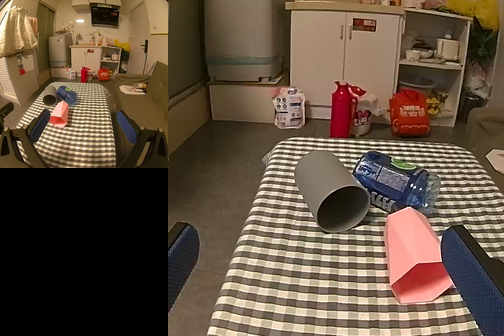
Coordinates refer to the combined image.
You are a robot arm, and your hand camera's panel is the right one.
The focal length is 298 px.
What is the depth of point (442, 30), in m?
1.926
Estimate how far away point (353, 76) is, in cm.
190.9
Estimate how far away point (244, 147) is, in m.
1.662
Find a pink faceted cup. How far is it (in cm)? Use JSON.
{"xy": [414, 256], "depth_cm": 25.2}
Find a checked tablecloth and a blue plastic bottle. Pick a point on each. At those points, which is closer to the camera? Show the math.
Checked tablecloth: pixel (330, 319), depth ≈ 24.8 cm
Blue plastic bottle: pixel (398, 181), depth ≈ 36.6 cm
Comparison: 24.8 < 36.6
Answer: checked tablecloth
